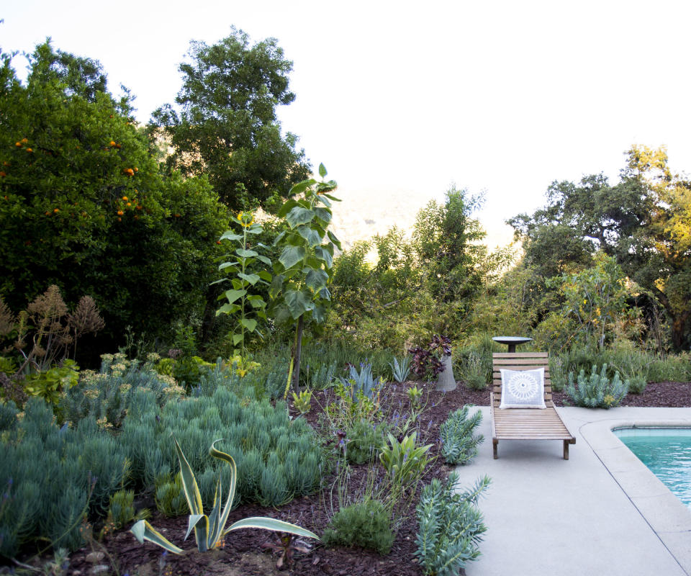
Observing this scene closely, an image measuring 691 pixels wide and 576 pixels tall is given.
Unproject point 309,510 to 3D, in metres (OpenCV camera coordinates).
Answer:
(-0.20, 1.24, 2.67)

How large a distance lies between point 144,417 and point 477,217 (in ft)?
30.2

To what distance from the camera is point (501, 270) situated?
1062 cm

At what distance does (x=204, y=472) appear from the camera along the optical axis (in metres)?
2.58

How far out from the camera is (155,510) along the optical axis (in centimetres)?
247

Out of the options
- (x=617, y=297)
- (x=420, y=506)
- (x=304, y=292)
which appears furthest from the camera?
(x=617, y=297)

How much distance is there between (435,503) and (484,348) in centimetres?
563

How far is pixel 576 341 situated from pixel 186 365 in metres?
6.42

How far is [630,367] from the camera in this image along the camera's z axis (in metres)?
7.03

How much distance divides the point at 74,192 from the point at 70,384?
2.54 m

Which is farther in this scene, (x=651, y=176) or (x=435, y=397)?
(x=651, y=176)

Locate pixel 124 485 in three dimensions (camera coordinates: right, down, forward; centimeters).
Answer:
(-112, 100, 243)

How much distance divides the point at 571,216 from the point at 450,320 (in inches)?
478

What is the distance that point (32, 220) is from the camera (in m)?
4.89

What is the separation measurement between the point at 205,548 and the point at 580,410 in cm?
490

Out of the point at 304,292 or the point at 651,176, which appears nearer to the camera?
the point at 304,292

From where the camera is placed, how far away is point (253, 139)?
15508 mm

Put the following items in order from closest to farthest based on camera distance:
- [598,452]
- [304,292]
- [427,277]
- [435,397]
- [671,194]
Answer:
[598,452], [304,292], [435,397], [427,277], [671,194]

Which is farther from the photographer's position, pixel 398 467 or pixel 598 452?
pixel 598 452

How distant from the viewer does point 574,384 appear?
21.8ft

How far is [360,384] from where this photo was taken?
4.83m

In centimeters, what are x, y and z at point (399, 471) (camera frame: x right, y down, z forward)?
(33, 112, 294)

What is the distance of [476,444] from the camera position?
4.23 metres
